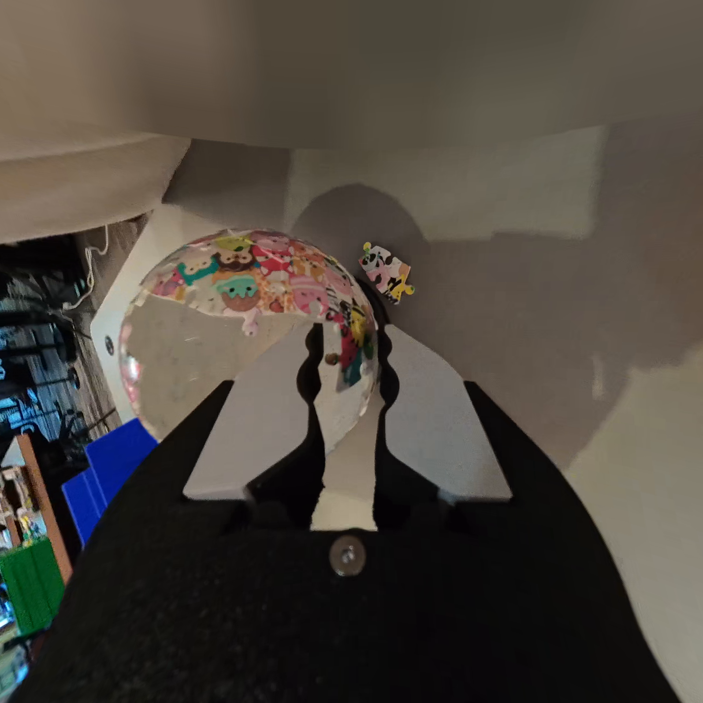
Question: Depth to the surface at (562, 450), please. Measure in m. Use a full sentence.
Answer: Along the camera's viewing axis, the surface at (562, 450) is 0.152 m out.

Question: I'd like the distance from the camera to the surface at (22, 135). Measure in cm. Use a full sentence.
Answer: Relative to the camera, the surface at (22, 135) sits at a depth of 16.7 cm.

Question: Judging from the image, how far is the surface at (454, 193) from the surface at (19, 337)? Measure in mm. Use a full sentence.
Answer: The vector from the surface at (454, 193) to the surface at (19, 337) has a length of 4918 mm.

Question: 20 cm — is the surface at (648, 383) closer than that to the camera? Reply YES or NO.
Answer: YES.

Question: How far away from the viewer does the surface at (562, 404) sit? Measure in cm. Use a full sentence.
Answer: The camera sees the surface at (562, 404) at a depth of 14.9 cm.

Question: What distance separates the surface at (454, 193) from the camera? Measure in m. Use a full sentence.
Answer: The distance between the lens and the surface at (454, 193) is 0.159 m.

